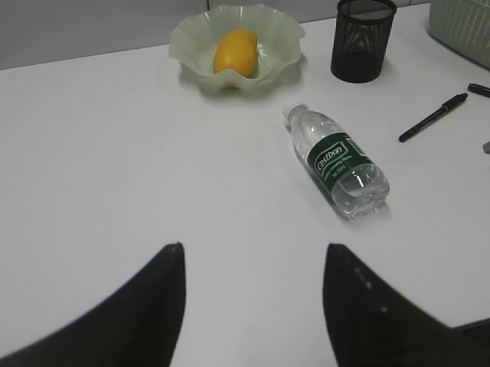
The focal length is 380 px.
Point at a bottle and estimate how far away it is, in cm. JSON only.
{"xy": [356, 183], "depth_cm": 39.4}
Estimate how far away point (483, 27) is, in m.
0.550
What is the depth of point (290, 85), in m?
0.588
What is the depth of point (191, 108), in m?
0.561
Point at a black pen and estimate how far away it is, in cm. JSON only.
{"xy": [448, 106], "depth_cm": 52.0}
